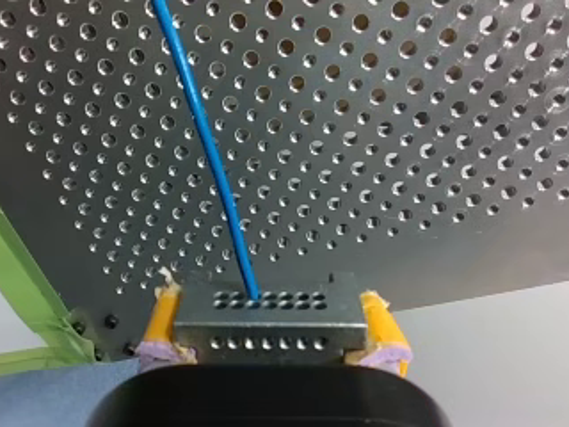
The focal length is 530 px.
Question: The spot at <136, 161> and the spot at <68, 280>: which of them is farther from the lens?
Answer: the spot at <68, 280>

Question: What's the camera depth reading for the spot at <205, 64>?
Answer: 30 cm

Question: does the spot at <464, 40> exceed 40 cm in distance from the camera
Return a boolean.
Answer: false

